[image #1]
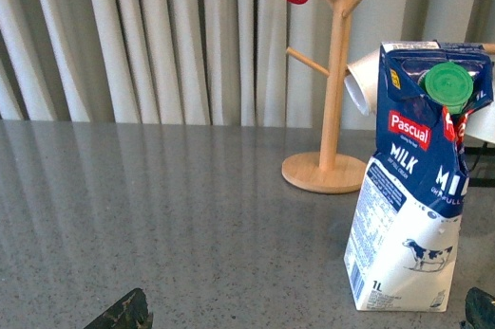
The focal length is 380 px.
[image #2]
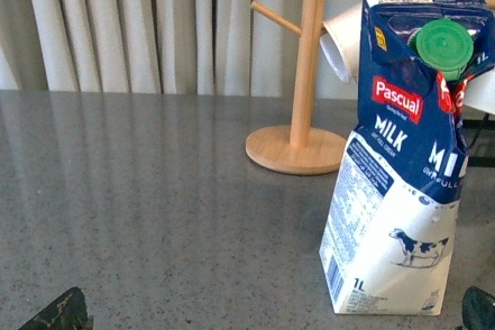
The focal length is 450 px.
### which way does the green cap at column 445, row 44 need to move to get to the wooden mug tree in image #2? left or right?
left

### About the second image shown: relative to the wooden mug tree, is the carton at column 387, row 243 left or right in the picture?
right

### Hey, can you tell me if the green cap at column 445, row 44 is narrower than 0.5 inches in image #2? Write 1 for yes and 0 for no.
0

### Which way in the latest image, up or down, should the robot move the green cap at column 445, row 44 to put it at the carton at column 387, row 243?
down

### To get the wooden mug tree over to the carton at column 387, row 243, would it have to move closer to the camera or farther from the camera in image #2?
closer

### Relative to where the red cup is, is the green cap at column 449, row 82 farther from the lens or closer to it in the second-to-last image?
closer

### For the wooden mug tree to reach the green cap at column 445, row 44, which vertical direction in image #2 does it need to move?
up

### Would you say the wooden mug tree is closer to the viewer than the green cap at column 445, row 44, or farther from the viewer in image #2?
farther

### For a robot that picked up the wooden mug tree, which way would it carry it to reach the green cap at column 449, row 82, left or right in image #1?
right

